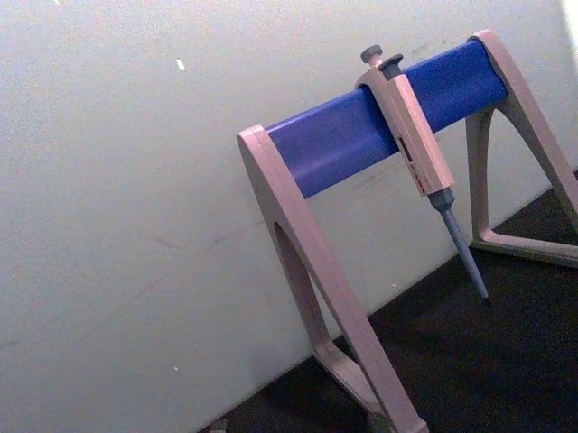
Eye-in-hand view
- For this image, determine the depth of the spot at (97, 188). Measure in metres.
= 0.368
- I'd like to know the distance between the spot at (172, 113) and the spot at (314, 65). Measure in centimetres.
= 17.8
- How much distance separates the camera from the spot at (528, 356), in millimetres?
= 325
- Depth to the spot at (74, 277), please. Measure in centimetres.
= 37.2
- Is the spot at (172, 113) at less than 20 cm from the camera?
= No
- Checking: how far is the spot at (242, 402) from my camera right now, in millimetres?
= 454
